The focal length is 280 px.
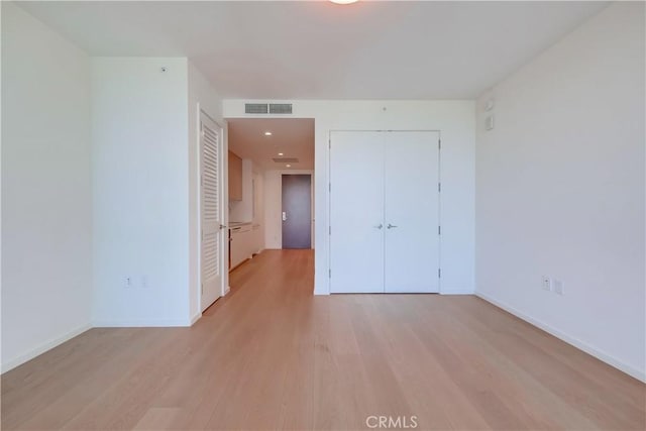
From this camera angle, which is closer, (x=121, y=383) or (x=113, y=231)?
(x=121, y=383)

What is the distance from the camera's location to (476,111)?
3.68 meters

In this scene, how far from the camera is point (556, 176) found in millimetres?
2467

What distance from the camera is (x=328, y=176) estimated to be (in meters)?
3.78

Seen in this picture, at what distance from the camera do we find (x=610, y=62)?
2010 millimetres

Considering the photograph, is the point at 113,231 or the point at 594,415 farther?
the point at 113,231

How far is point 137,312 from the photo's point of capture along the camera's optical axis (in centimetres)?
271

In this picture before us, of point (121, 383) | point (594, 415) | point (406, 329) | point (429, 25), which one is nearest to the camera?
point (594, 415)

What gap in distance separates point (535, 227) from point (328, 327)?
222cm

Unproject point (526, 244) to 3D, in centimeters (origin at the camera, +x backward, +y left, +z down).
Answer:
(-282, -206, 30)

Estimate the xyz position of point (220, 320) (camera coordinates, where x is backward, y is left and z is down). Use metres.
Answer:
(-2.85, 1.05, 1.07)

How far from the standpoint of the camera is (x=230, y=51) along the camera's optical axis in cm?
255

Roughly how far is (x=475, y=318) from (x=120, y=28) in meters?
4.17

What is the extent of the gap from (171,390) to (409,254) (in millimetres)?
3006

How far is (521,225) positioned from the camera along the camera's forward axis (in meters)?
2.89

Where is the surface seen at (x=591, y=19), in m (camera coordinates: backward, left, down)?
(-2.11, -2.03, -1.48)

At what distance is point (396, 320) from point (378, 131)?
237 cm

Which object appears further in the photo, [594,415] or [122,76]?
[122,76]

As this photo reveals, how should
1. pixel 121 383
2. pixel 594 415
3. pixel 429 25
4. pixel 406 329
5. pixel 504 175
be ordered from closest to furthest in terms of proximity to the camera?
pixel 594 415
pixel 121 383
pixel 429 25
pixel 406 329
pixel 504 175

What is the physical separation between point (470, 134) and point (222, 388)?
3.94 m

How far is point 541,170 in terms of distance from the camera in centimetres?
263

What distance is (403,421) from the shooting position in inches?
57.6

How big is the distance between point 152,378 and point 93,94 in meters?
2.59
